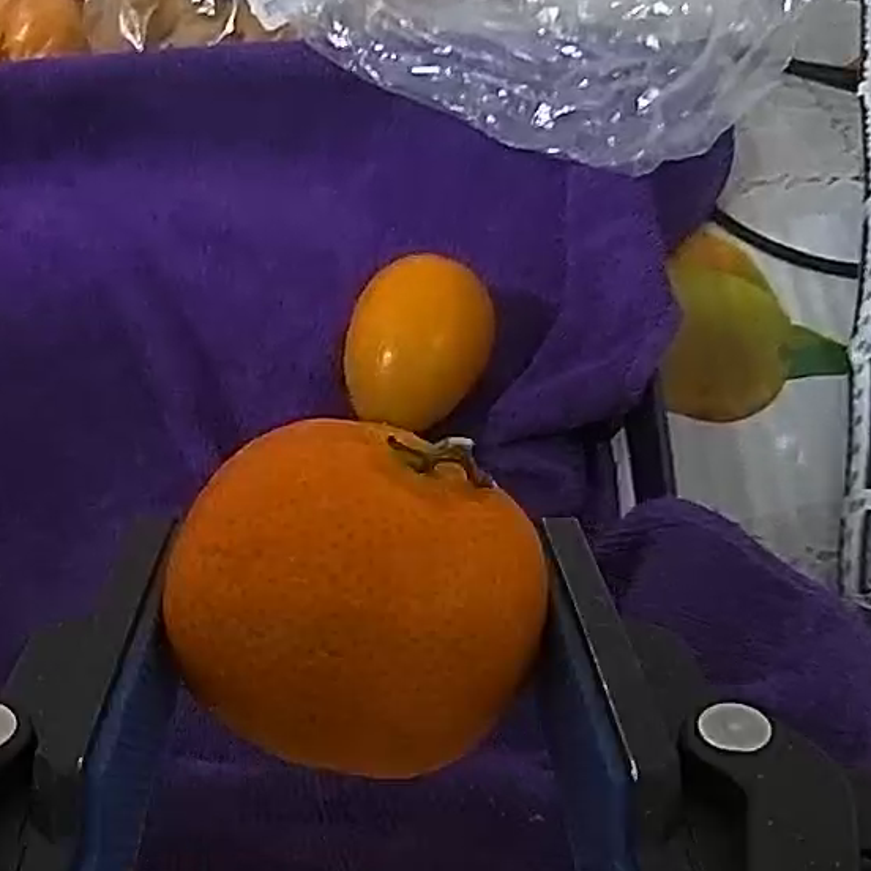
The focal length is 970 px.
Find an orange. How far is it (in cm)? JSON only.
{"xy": [351, 584], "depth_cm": 9.2}
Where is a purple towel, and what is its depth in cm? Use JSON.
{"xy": [70, 278], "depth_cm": 26.0}
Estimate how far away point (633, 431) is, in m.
0.187
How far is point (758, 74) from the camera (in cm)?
22.3
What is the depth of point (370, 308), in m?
0.210
